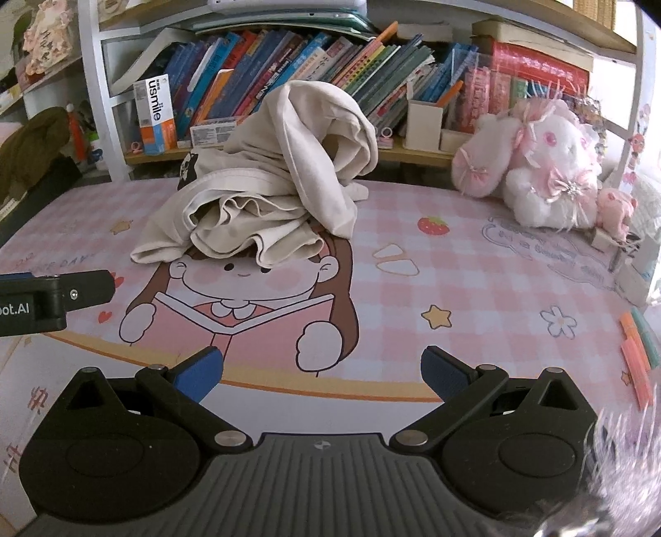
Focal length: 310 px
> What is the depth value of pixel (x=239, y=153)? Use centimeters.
~29 cm.
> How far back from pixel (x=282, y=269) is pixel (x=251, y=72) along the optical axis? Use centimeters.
~15 cm.
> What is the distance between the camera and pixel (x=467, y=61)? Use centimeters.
~35 cm.
